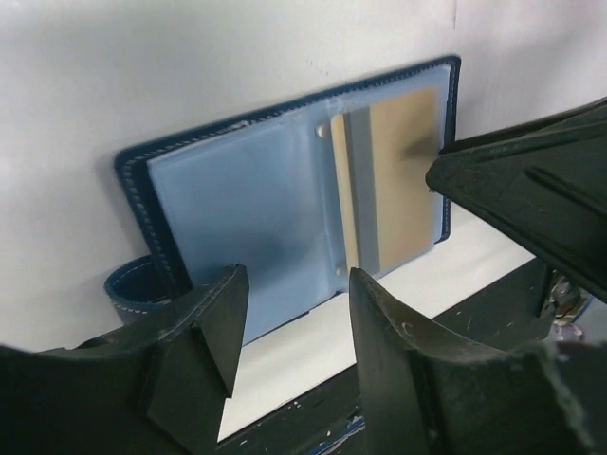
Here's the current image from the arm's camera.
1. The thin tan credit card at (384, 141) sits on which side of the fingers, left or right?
Right.
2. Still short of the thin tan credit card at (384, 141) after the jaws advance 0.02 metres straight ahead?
Yes.
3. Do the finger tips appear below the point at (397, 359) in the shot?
No.
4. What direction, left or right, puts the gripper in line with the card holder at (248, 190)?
Left.
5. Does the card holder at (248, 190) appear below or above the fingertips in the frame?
Above.
